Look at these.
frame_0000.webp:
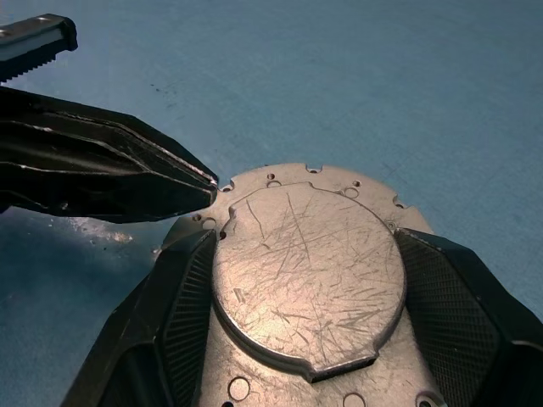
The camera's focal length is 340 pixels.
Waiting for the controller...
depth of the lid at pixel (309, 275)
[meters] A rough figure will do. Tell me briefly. 0.09 m.
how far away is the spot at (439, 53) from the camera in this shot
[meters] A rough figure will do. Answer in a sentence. It's 0.25 m away.
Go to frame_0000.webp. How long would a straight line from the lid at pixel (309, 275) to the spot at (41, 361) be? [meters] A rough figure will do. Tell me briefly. Just about 0.11 m.
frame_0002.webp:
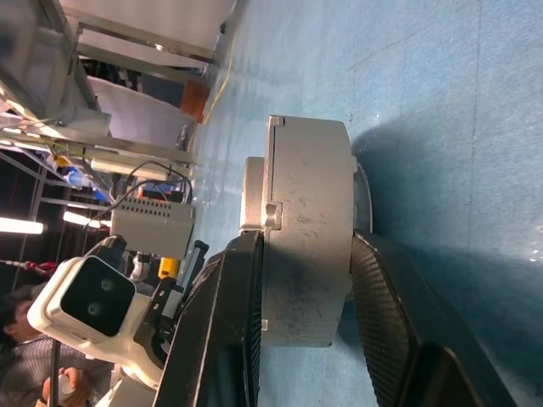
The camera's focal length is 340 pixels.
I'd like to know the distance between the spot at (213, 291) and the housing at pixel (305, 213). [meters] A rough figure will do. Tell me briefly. Close to 0.04 m.
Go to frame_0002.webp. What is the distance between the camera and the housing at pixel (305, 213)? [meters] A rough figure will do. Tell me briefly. 0.10 m, roughly.
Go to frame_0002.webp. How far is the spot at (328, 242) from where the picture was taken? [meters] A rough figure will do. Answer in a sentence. I'd say 0.09 m.
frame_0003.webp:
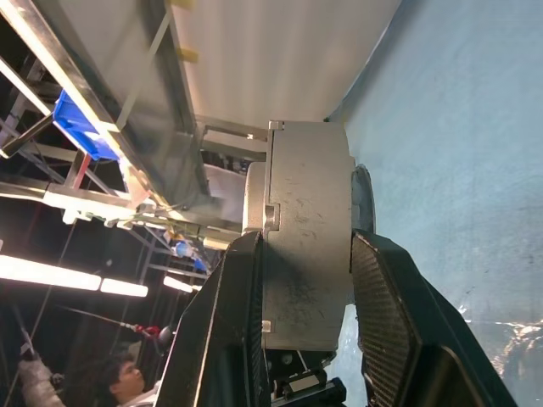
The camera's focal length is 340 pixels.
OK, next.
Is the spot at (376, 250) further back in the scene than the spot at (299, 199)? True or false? false
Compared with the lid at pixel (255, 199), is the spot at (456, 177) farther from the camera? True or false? true
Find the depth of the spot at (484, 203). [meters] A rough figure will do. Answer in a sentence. The camera is 0.28 m from the spot at (484, 203).
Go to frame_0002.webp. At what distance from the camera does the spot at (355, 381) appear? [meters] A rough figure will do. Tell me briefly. 0.12 m, roughly.
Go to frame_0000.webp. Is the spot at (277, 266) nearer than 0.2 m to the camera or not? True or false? true
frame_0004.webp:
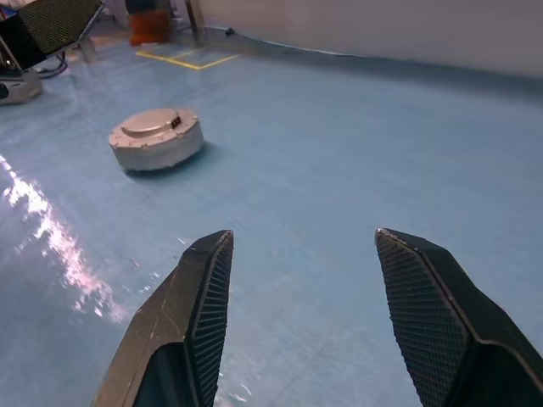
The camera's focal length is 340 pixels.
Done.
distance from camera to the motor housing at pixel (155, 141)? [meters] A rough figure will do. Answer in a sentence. The depth is 0.37 m.
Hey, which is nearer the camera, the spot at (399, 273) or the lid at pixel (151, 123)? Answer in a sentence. The spot at (399, 273) is closer to the camera.
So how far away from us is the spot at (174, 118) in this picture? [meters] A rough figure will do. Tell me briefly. Somewhere near 0.39 m.
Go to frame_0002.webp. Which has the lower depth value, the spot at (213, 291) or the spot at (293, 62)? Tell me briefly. Should be the spot at (213, 291).
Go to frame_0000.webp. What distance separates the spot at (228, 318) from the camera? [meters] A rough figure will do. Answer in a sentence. The depth is 0.09 m.
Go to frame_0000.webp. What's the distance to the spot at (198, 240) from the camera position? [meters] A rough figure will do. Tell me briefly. Maybe 0.09 m.
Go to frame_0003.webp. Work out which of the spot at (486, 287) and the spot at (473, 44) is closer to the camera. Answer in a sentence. The spot at (486, 287) is nearer.
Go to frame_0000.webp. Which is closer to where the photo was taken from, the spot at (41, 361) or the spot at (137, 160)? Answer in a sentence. The spot at (137, 160) is nearer.
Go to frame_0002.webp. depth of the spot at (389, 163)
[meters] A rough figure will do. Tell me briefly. 0.13 m.
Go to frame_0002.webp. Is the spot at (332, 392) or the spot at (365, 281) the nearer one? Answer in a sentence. The closer one is the spot at (365, 281).
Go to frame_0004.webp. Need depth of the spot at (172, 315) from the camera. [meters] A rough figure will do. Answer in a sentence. That's 0.06 m.
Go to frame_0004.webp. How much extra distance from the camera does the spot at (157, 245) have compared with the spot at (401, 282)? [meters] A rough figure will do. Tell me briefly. 0.21 m.
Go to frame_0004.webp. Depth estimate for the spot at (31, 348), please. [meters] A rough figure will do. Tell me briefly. Close to 0.23 m.
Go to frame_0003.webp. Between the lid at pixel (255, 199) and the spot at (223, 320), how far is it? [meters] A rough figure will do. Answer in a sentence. My estimate is 0.06 m.
